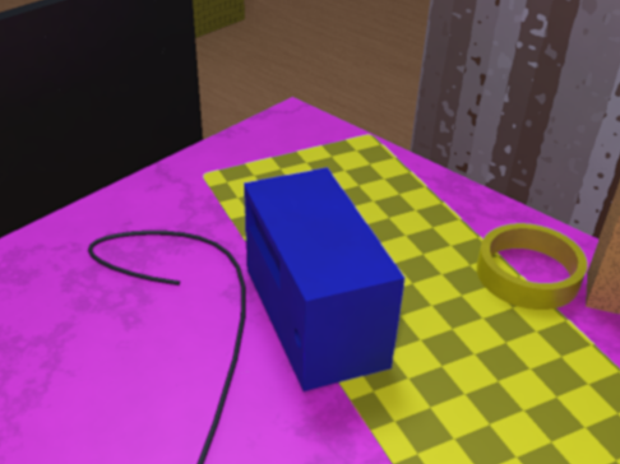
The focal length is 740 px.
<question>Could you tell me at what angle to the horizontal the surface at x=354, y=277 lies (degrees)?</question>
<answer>0</answer>
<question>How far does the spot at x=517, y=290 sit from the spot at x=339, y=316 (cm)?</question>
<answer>19.0</answer>
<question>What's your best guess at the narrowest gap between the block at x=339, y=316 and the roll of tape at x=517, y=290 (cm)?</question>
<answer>11.9</answer>
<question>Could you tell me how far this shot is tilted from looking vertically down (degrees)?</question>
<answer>52</answer>
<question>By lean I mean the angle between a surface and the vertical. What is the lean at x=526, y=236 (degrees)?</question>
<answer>0</answer>
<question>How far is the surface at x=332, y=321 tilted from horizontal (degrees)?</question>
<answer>90</answer>
